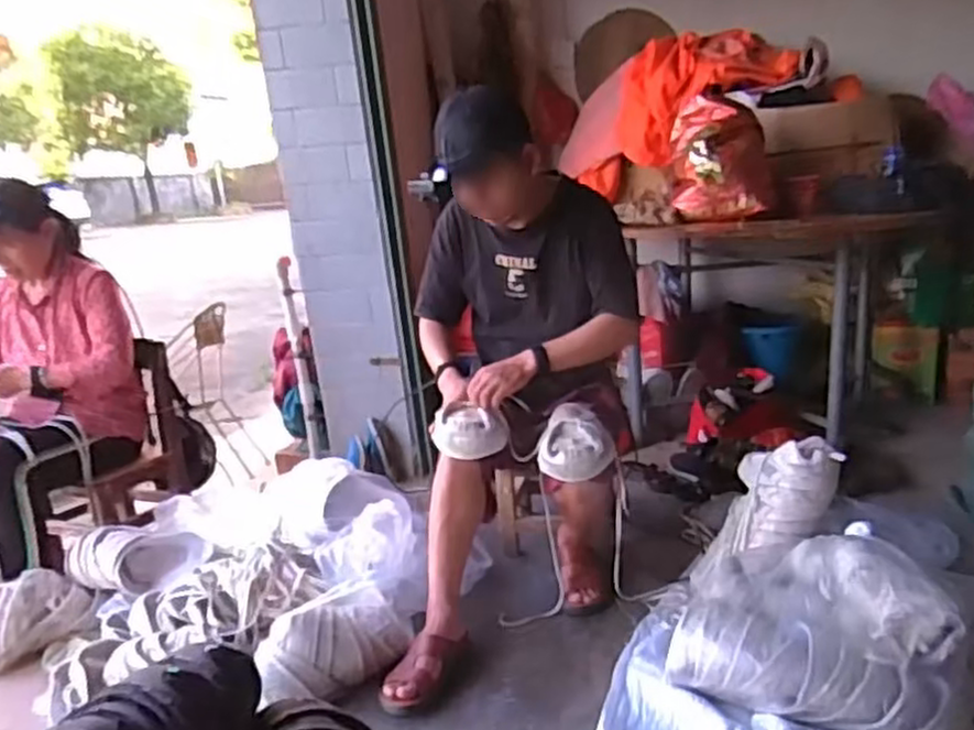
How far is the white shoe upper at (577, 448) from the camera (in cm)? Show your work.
Opposite edges: (573, 402), (573, 484)
Actual span ≈ 16.8 cm
Apparent span = 484 - 402 = 82 px
Focal length ≈ 800 px
Distance from the camera = focal length · actual span / apparent span = 800 · 16.8 / 82 = 163.9 cm
